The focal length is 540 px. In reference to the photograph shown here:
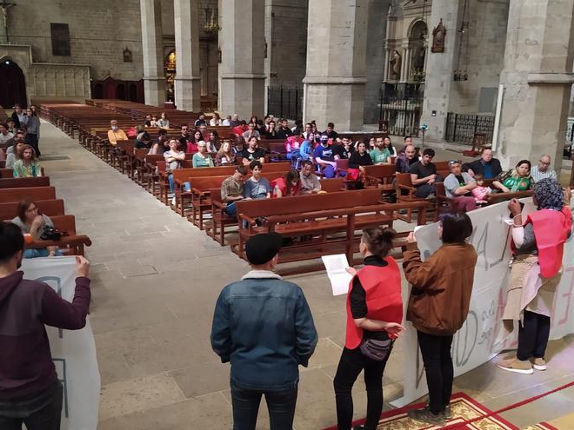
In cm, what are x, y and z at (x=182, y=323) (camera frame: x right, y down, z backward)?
(-115, 119, -580)

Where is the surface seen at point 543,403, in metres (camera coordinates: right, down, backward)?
(2.12, 1.56, -4.53)

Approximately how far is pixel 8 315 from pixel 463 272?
9.42 feet

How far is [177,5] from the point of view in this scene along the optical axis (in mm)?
27085

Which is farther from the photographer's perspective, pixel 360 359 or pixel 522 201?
pixel 522 201

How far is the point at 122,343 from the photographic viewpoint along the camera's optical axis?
5.33 metres

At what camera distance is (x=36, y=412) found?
9.00 feet

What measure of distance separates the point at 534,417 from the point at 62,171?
14.2m

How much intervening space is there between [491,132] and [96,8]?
31.3 metres

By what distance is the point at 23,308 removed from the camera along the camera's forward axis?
2551 mm

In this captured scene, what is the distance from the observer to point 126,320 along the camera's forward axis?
5870 millimetres

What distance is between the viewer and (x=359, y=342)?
135 inches

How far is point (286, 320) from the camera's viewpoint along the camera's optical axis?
277 cm

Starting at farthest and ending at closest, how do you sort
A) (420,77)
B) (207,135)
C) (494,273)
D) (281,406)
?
(420,77) → (207,135) → (494,273) → (281,406)

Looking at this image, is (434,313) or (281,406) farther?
(434,313)

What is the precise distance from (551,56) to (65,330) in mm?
10833

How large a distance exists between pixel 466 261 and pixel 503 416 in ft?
4.79

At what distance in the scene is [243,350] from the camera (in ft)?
9.23

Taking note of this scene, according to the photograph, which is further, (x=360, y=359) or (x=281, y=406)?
(x=360, y=359)

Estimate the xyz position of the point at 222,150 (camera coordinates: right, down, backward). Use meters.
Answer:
(-1.45, -1.43, -11.87)

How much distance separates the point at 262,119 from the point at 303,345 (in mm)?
19169

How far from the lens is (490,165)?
10.1m

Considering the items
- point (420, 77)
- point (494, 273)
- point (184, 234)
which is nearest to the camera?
point (494, 273)
